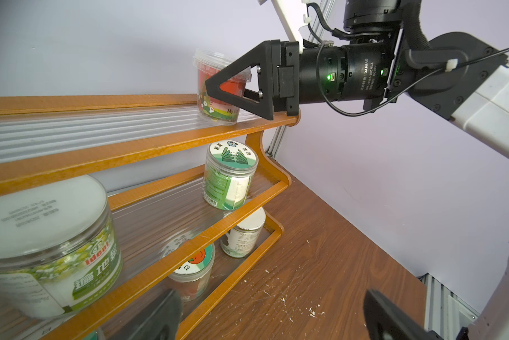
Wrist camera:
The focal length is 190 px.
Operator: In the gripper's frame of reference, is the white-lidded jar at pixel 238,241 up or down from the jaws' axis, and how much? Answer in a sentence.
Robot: Go 188 mm down.
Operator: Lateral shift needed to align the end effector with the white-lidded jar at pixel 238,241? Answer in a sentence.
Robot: That's 65 mm left.
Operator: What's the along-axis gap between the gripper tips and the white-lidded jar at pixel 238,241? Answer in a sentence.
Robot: I'd say 239 mm.
